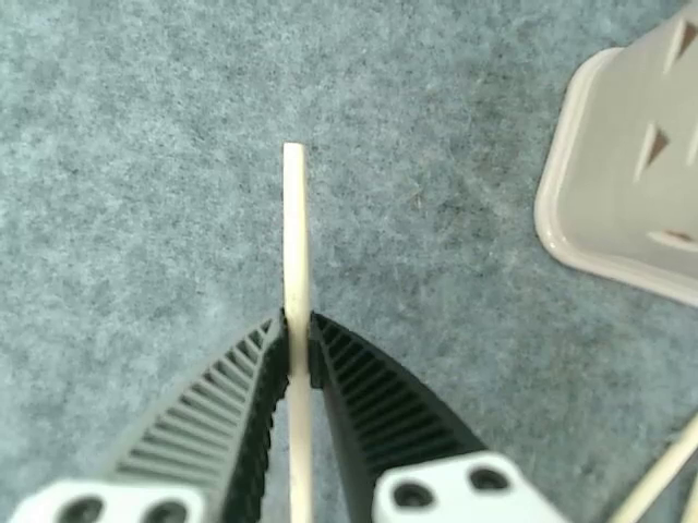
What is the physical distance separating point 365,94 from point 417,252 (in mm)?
53

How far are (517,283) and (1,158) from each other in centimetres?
16.4

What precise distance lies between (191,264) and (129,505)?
3.57 inches

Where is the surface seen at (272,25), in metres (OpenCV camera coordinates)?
(-0.025, -0.076, 0.158)

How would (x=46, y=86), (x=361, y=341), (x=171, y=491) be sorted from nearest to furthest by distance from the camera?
(x=171, y=491) → (x=361, y=341) → (x=46, y=86)

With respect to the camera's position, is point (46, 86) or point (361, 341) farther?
point (46, 86)

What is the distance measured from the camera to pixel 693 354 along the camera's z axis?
0.525 feet

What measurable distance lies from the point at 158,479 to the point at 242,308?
0.077 m

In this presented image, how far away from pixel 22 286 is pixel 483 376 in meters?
0.143

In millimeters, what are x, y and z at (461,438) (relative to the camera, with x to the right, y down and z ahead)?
(19, 30, 84)

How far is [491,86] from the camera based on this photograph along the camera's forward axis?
162 millimetres

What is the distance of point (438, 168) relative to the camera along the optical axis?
159 mm

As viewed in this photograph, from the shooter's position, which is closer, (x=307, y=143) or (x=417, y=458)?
(x=417, y=458)

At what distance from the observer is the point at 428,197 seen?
0.158 m

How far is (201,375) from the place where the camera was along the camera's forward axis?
0.101 m

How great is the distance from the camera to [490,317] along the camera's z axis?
0.157 metres

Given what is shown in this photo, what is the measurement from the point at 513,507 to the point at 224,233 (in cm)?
11.2

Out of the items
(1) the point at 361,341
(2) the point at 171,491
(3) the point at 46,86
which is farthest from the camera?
(3) the point at 46,86

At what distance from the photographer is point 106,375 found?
0.482 feet

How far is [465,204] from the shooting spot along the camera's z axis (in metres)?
0.158

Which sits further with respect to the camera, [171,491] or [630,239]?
[630,239]

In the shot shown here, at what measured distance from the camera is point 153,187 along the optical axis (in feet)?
0.496

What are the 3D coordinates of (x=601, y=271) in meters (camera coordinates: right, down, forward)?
(0.081, 0.002, 0.159)
